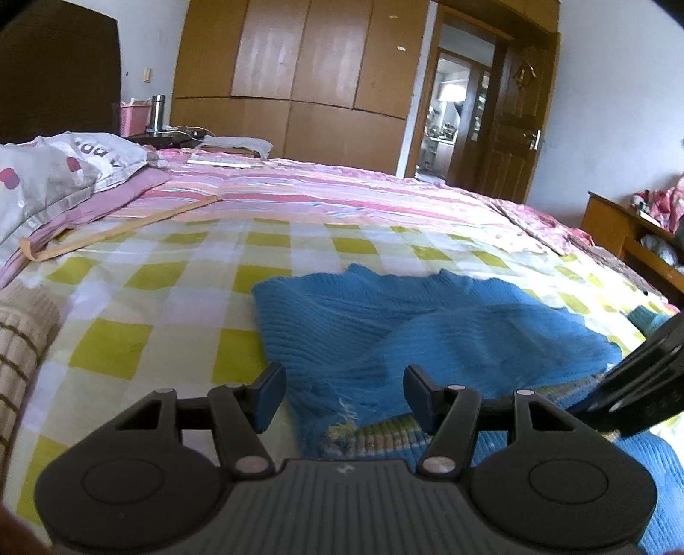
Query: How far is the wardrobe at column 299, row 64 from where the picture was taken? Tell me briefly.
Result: Somewhere near 169 cm.
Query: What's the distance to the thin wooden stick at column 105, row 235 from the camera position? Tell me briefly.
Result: Maybe 35 cm.
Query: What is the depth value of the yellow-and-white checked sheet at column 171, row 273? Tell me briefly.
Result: 28 cm from the camera.
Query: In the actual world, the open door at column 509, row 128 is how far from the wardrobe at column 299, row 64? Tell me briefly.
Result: Best guess: 190 cm.
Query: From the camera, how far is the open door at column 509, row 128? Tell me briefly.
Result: It's about 232 cm away.
